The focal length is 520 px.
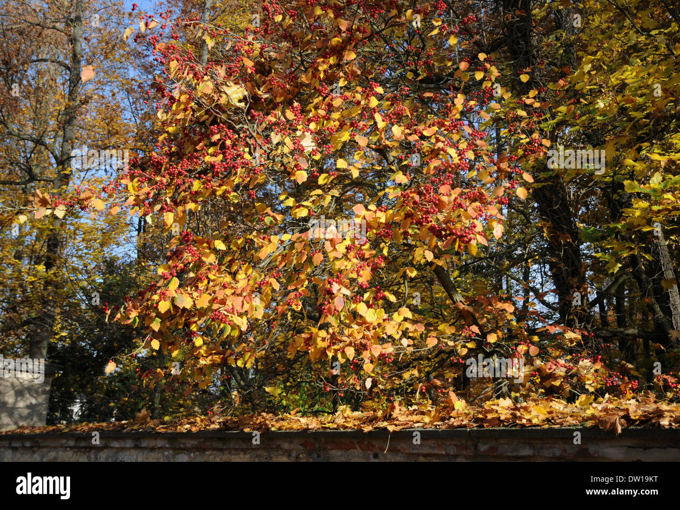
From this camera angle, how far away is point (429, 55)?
741 centimetres

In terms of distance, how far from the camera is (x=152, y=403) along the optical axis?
46.5 ft

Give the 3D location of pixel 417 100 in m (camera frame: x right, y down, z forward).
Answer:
(1.13, -2.25, 7.66)

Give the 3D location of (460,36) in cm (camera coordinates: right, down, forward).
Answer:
(213, -384, 925)

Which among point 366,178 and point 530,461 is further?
point 366,178

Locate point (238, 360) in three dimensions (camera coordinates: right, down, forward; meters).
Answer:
(-1.04, 1.08, 5.37)

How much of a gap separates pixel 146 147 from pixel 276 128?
9.37 meters

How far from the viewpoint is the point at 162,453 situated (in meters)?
5.58

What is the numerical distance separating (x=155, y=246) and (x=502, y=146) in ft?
34.4

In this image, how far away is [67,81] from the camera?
17838 millimetres

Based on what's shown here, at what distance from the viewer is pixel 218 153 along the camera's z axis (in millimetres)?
5185

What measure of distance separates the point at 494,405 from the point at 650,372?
4861 mm

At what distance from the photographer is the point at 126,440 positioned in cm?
601

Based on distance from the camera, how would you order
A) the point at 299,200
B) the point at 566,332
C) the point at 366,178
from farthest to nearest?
the point at 366,178, the point at 299,200, the point at 566,332

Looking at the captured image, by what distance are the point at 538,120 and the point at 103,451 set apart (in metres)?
7.30

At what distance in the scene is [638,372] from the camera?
23.9ft

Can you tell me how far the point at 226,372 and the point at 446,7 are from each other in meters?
7.07

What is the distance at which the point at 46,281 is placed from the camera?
14.0 meters

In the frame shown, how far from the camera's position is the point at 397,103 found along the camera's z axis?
5.95 m

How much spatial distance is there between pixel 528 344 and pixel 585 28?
6.19m
